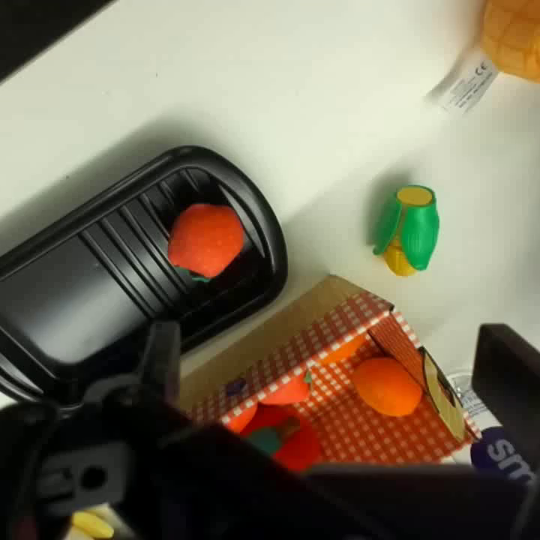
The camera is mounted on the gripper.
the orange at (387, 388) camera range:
47.7 cm.
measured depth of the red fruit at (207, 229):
38.2 cm.
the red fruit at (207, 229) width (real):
5.1 cm.
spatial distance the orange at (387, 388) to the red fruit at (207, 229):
22.4 cm.
